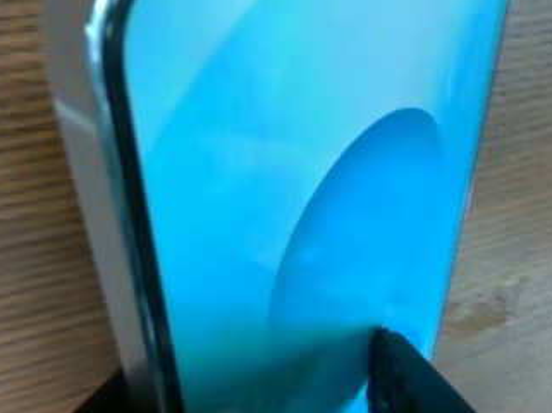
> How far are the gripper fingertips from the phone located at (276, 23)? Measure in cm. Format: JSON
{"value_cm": 6.0}
